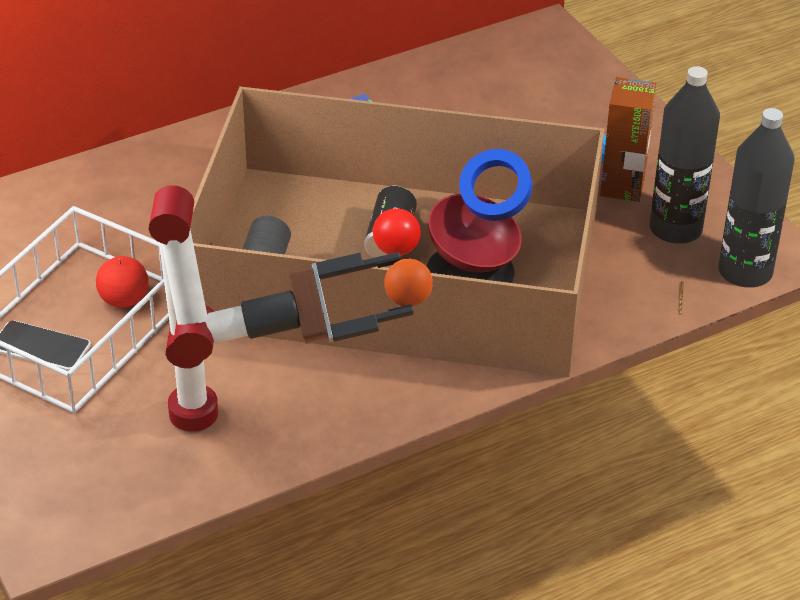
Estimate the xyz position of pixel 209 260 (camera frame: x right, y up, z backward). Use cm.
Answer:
(-28.5, 5.9, -290.7)

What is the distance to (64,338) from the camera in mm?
2977

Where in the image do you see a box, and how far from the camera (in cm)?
(627, 139), 316.3 cm

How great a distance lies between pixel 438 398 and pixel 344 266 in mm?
326

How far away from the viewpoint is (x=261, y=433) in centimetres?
284.6

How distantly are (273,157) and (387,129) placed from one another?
8.39 inches

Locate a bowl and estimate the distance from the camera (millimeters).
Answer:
(472, 236), 3134 millimeters

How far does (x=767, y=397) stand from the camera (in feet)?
12.459

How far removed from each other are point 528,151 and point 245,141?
1.566ft

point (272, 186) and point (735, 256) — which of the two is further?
point (272, 186)

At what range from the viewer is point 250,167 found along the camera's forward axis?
10.798 ft

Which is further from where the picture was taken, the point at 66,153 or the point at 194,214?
the point at 66,153

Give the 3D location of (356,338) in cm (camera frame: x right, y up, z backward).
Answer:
(-6.6, -5.9, -296.3)

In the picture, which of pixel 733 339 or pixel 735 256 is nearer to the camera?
pixel 735 256

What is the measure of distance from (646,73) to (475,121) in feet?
5.027

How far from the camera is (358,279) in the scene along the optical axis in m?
2.880

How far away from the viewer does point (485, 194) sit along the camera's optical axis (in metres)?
3.240

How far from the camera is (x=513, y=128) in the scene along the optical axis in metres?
3.138

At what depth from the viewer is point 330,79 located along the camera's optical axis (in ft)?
11.448
